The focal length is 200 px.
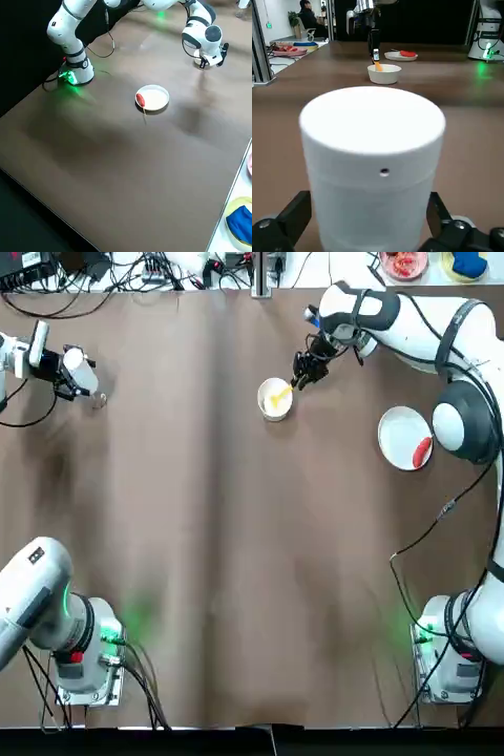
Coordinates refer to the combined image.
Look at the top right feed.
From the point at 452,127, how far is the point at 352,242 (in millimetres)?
388

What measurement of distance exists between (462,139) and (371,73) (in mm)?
407

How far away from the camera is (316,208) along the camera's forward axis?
107mm

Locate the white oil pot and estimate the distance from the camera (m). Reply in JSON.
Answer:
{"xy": [372, 168], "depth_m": 0.074}

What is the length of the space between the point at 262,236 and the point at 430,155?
0.08 metres

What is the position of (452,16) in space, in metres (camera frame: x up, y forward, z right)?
(0.888, 1.633, 0.599)

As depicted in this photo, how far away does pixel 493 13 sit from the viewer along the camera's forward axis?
100.8 centimetres

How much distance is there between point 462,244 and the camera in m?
0.08

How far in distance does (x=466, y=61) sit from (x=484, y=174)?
929mm

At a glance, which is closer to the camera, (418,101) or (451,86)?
(418,101)

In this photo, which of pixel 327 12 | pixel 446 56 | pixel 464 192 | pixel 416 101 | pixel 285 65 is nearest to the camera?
pixel 416 101

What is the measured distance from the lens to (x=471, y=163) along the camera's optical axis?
33.5 centimetres

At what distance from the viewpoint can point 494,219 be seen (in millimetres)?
242

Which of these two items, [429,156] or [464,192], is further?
[464,192]

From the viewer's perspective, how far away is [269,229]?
94 mm

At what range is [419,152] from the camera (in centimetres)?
7.6

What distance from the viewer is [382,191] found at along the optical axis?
0.08 meters

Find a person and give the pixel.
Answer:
[310,15]

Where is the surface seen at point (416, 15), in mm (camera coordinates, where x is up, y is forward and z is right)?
(884, 1627, 305)
